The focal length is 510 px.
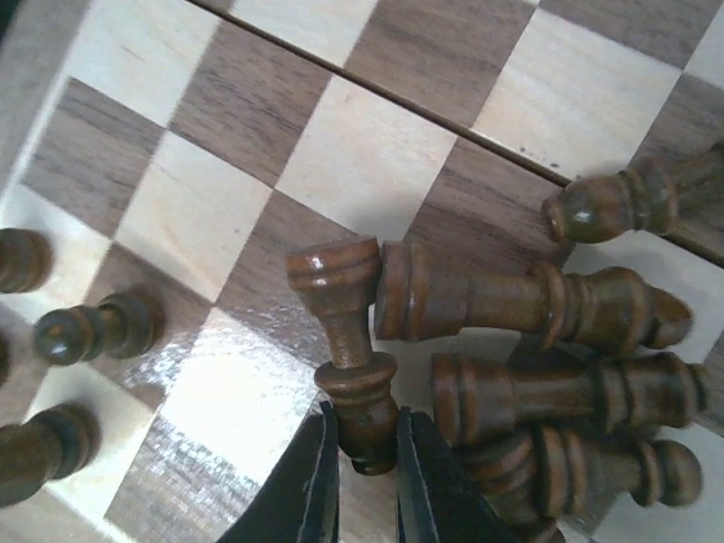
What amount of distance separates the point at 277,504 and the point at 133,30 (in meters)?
0.113

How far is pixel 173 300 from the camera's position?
11.6cm

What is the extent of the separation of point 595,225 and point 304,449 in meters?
0.063

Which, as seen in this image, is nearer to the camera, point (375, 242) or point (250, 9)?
point (375, 242)

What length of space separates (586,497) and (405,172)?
0.069 metres

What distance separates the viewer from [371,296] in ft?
0.283

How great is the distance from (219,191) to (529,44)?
7.3 centimetres

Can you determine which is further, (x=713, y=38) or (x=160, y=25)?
(x=160, y=25)

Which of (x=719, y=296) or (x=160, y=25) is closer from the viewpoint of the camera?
(x=719, y=296)

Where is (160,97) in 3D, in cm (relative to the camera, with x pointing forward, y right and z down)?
(11.7, -4.7, -4.1)

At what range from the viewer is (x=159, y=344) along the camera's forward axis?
0.117 metres

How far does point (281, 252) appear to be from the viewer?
0.112 meters

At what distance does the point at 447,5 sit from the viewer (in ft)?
0.345

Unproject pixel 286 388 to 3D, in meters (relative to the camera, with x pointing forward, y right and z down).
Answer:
(0.112, -0.017, 0.026)

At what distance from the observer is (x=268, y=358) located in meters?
0.112

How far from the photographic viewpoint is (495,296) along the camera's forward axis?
0.086 meters

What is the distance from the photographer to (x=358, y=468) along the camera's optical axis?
0.303 ft

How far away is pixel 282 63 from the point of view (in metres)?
0.112

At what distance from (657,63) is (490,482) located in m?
0.086

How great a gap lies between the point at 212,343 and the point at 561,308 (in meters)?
0.074

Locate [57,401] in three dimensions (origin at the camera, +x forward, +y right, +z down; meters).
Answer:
(0.123, -0.075, 0.032)
